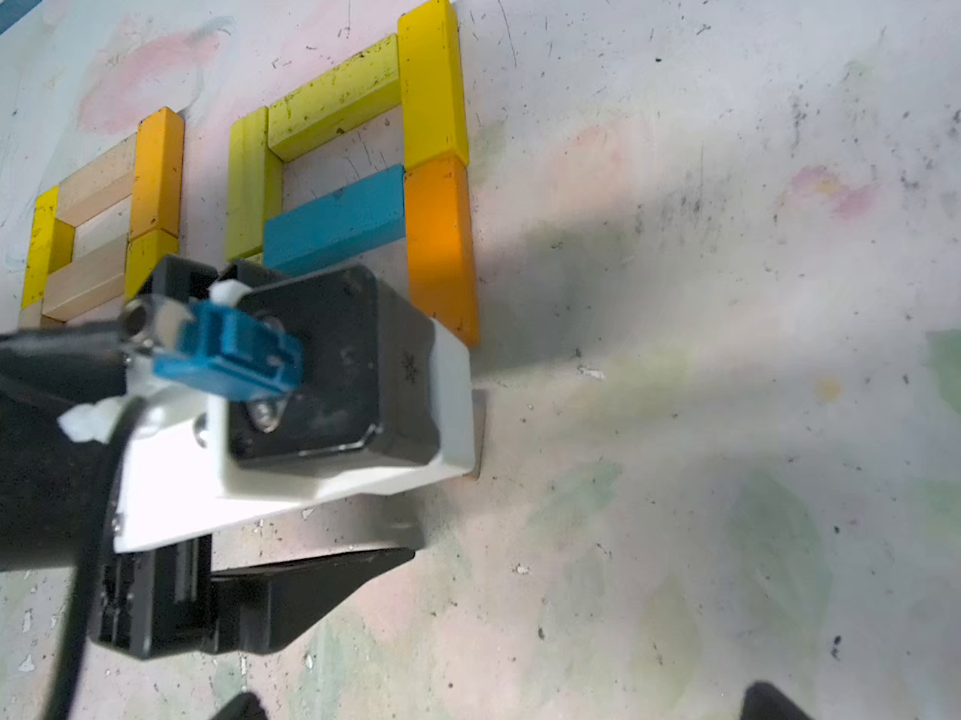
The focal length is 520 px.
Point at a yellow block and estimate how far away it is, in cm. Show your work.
Pixel: (354, 93)
Edge pixels: (323, 74), (353, 128)
Size in the image = sqrt((353 - 323)^2 + (128 - 74)^2) = 62 px
Actual size: about 3.3 cm
Depth = focal length * actual size / size in the image = 520 * 3.3 / 62 = 27.7 cm
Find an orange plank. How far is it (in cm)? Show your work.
Pixel: (435, 184)
Edge pixels: (407, 254), (472, 248)
Size in the image = sqrt((472 - 407)^2 + (254 - 248)^2) = 65 px
Actual size: about 3.1 cm
Depth = focal length * actual size / size in the image = 520 * 3.1 / 65 = 24.8 cm
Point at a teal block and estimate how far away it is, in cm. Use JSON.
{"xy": [343, 223], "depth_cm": 26.4}
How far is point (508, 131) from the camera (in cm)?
25.1
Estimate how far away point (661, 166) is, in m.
0.216
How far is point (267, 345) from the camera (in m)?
0.103
